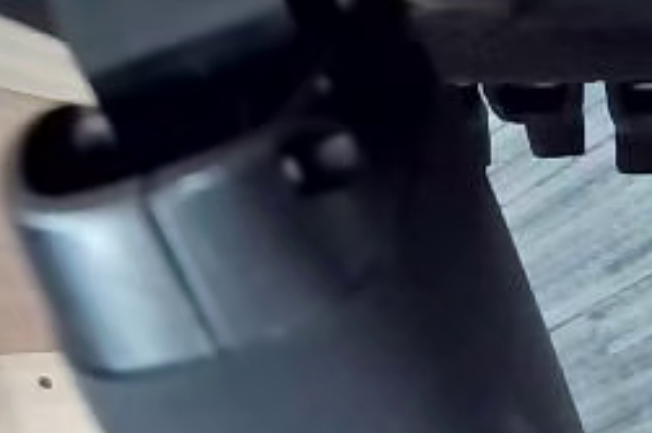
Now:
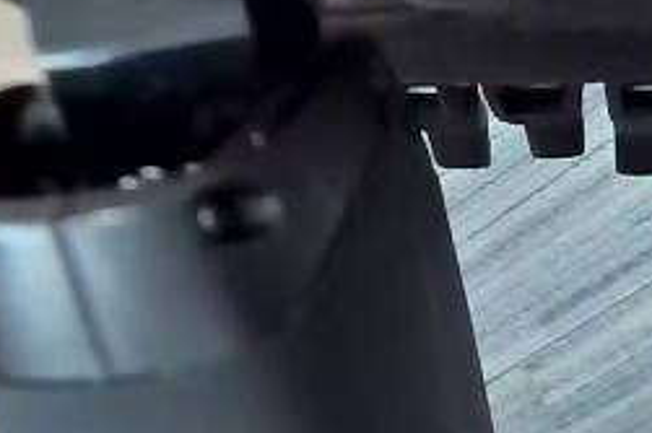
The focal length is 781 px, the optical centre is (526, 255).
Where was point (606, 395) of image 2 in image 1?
out of view
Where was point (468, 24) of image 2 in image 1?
on the gripper
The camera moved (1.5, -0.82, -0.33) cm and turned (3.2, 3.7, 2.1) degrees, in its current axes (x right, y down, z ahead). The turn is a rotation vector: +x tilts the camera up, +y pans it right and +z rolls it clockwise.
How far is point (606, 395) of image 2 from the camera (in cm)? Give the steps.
In image 1: out of view, so can't triangulate
Estimated depth ≈ 62.6 cm
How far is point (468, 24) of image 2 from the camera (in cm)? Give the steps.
In image 1: it moves with the camera, so can't triangulate
Estimated depth ≈ 6.7 cm
